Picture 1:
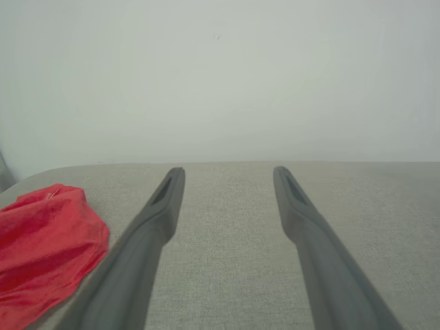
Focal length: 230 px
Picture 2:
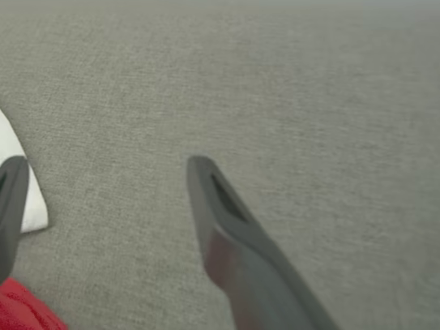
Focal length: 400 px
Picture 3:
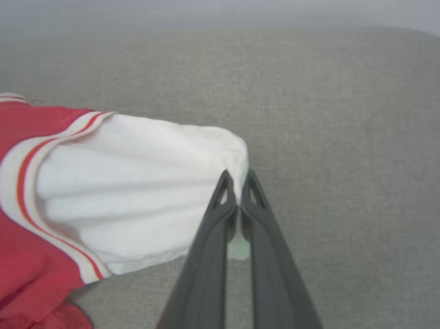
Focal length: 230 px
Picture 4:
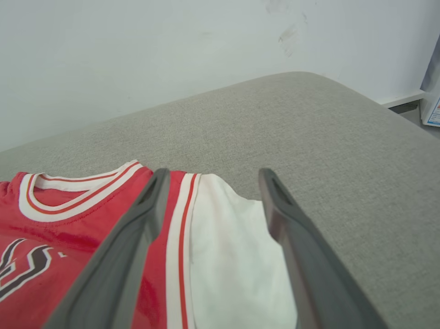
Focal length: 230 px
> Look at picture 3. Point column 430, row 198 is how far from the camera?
7.4 inches
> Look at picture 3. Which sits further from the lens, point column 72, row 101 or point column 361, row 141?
point column 72, row 101
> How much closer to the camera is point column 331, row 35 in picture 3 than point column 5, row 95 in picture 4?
9.3 inches
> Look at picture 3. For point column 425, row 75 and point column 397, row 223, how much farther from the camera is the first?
2.1 inches
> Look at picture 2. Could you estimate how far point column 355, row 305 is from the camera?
8.1 inches
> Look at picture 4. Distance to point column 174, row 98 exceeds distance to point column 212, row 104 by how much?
9.0 inches
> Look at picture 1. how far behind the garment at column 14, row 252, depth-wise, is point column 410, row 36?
12.5 inches
